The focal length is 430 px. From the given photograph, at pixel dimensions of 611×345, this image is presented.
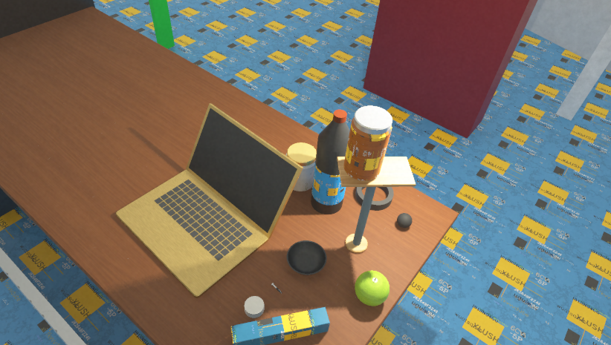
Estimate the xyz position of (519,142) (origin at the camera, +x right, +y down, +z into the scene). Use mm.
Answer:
(1331, -185, 2661)

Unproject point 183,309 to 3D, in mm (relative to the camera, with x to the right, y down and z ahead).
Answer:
(-271, 302, 943)

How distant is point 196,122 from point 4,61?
31.47 inches

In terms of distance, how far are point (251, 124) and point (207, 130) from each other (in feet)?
0.830

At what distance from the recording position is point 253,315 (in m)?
0.931

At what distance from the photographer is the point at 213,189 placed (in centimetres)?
116.4

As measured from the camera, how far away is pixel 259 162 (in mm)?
1071

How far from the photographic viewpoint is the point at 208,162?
1.167 metres

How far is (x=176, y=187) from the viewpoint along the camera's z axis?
45.98 inches

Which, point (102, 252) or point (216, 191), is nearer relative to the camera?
point (102, 252)

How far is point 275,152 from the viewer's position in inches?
40.99

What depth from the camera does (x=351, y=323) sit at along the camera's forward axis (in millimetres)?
946

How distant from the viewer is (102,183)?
117.7cm

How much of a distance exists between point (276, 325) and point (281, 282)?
13.1cm

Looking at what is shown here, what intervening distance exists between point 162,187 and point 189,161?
0.342 ft

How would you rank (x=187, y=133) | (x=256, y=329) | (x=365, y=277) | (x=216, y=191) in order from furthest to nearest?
(x=187, y=133) → (x=216, y=191) → (x=365, y=277) → (x=256, y=329)

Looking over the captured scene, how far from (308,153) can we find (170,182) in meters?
0.392

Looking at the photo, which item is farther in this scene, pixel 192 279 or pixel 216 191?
pixel 216 191

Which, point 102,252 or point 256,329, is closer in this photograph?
point 256,329

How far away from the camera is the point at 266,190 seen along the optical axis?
106.4 centimetres

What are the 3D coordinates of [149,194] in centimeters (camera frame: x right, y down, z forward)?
(-42.0, 6.0, 114.5)

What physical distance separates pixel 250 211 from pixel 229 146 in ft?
0.590

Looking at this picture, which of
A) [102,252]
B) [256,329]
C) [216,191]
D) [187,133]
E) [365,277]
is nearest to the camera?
[256,329]
